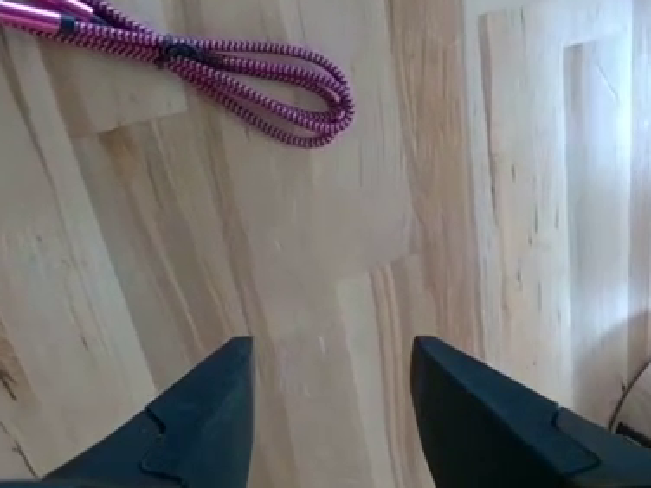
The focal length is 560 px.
Query: What's the distance to the spot at pixel (620, 96) from the camera position?
[a] 16.5 centimeters
[b] 29.6 centimeters
Result: [b]
Query: i need the depth for the spot at pixel (516, 475)
[a] 14.3 centimeters
[b] 3.2 centimeters
[c] 6.8 centimeters
Result: [c]
Query: If I'm looking through this camera, how far away is the spot at pixel (78, 70)?
[a] 9.9 centimeters
[b] 19.0 centimeters
Result: [b]
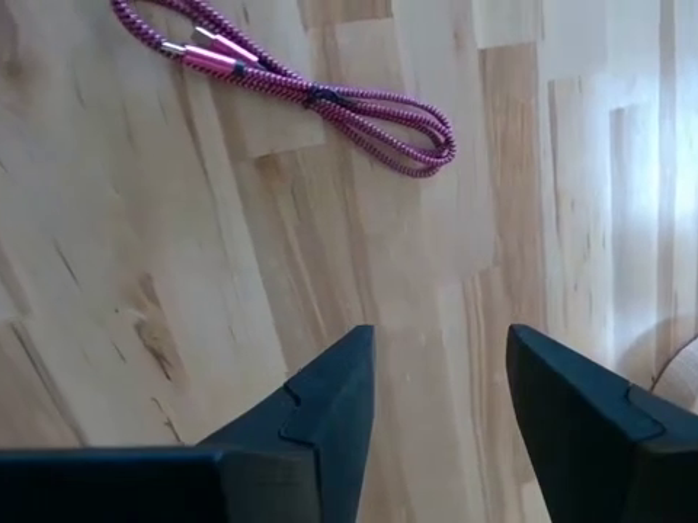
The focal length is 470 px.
Query: What's the distance to the spot at pixel (464, 63) from the camera position?
[a] 35.6 centimeters
[b] 23.5 centimeters
Result: [b]
Query: i need the depth for the spot at pixel (489, 169)
[a] 25.3 centimeters
[b] 96.2 centimeters
[c] 49.4 centimeters
Result: [a]
Query: If I'm looking through this camera, how far away is the spot at pixel (410, 464)?
[a] 28.4 centimeters
[b] 49.5 centimeters
Result: [a]
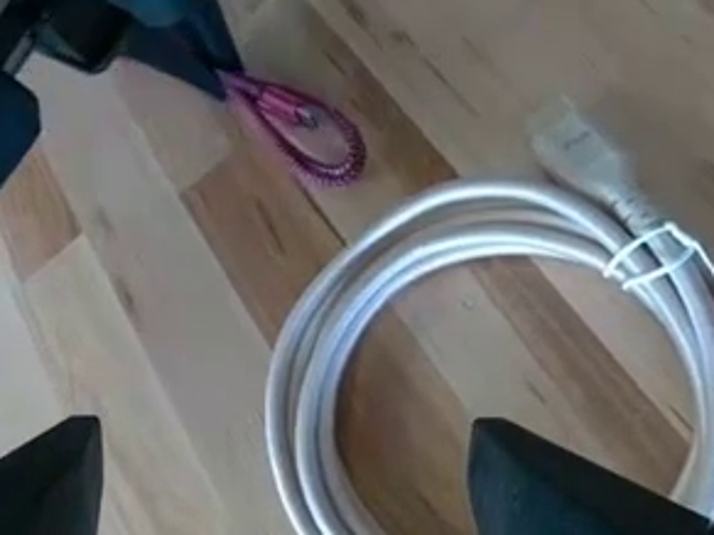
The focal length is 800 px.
Query: What's the distance to the spot at pixel (398, 533) from the camera position?
[a] 183.3 centimeters
[b] 94.4 centimeters
[c] 48.6 centimeters
[d] 25.0 centimeters
Result: [d]
Query: i need the depth for the spot at pixel (25, 20)
[a] 41.7 centimeters
[b] 25.5 centimeters
Result: [b]
Query: If I'm looking through this camera, how far away is the spot at pixel (545, 158)?
[a] 26.1 centimeters
[b] 17.0 centimeters
Result: [a]
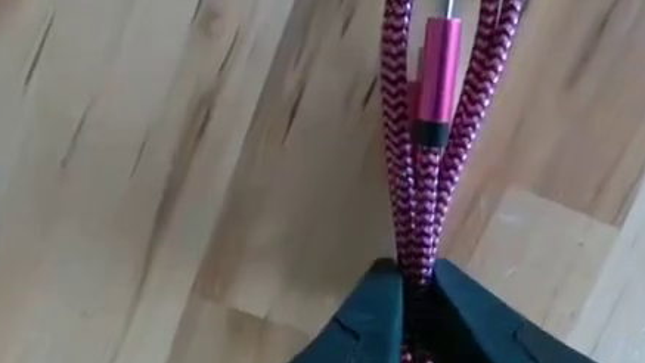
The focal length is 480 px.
Query: What's the distance to the spot at pixel (585, 168) from the camera position?
[a] 2.9 centimeters
[b] 5.2 centimeters
[c] 9.3 centimeters
[d] 16.7 centimeters
Result: [c]
Query: i need the depth for the spot at pixel (142, 98)
[a] 2.4 centimeters
[b] 4.8 centimeters
[c] 9.7 centimeters
[d] 19.5 centimeters
Result: [c]
Query: If I'm looking through this camera, how far away is the spot at pixel (256, 232)?
[a] 9.9 centimeters
[b] 19.4 centimeters
[c] 38.0 centimeters
Result: [a]
